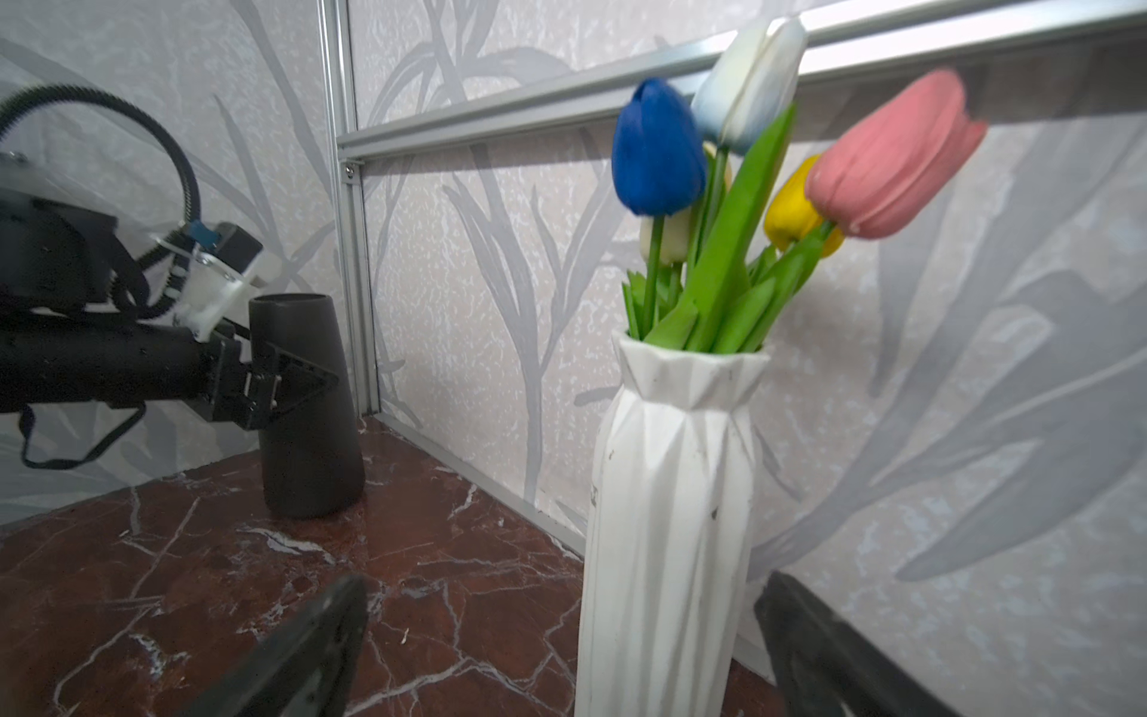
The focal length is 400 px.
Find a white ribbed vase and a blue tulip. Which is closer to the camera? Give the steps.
White ribbed vase: pixel (675, 459), depth ≈ 16.7 cm
Blue tulip: pixel (659, 155), depth ≈ 14.3 cm
Comparison: 14.3 < 16.7
Closer to the camera: blue tulip
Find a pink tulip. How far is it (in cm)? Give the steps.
Position in the image: (894, 160)
Edge pixels: (865, 118), (934, 195)
Size in pixels = √((934 − 865)² + (195 − 118)²) = 103 px
Physical size ≈ 3.1 cm
Distance = focal length × physical size ÷ size in pixels = 400 × 3.1 ÷ 103 = 12.0 cm
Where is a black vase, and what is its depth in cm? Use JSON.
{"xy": [308, 446], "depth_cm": 40.9}
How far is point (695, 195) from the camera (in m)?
0.151
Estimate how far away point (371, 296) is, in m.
0.681
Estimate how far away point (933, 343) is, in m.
0.239
